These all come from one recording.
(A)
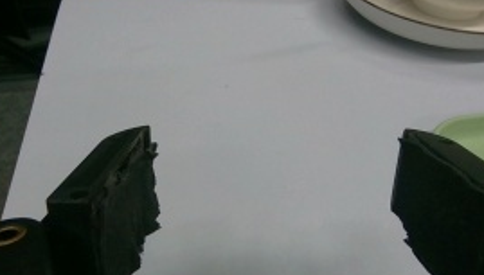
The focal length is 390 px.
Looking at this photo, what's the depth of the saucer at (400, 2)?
348 mm

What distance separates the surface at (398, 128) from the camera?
244 mm

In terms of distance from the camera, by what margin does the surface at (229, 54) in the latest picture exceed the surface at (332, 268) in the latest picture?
122 mm

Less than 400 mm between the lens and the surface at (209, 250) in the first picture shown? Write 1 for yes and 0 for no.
1

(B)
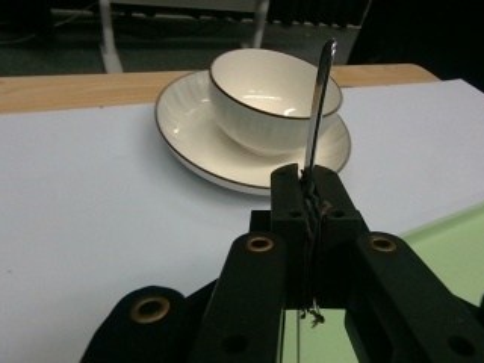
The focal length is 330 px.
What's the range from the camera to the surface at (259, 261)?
68 mm

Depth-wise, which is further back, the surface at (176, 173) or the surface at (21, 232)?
The surface at (176, 173)

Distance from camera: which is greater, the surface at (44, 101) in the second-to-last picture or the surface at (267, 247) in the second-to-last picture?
The surface at (44, 101) in the second-to-last picture

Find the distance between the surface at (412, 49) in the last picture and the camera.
1358 mm

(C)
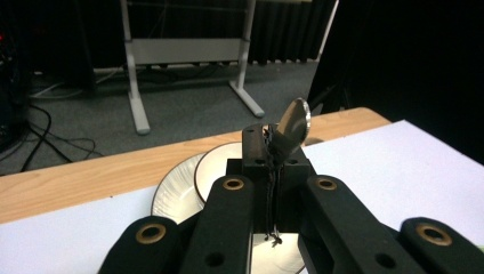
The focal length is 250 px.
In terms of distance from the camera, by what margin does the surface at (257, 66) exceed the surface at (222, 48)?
728 mm

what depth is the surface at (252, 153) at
90 mm

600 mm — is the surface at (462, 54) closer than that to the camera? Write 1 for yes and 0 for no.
0

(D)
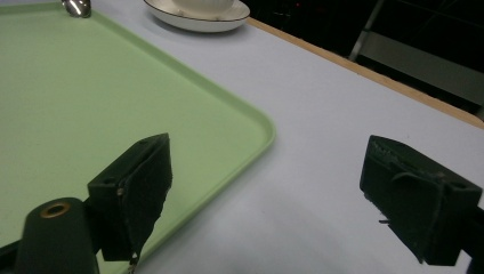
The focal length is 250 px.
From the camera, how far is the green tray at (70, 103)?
227 mm

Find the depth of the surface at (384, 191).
81 mm

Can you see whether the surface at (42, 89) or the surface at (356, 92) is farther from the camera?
The surface at (356, 92)

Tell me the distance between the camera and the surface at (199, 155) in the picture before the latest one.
324 mm

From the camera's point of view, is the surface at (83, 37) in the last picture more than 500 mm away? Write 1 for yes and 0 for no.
0

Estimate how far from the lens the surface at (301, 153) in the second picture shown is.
311 mm

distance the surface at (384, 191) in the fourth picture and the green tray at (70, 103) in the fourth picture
256 mm

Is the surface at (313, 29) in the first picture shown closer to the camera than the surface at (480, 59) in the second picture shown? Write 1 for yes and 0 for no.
1

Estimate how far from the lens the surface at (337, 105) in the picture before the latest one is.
1564 mm

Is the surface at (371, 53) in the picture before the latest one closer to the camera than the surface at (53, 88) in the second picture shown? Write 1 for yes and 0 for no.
0

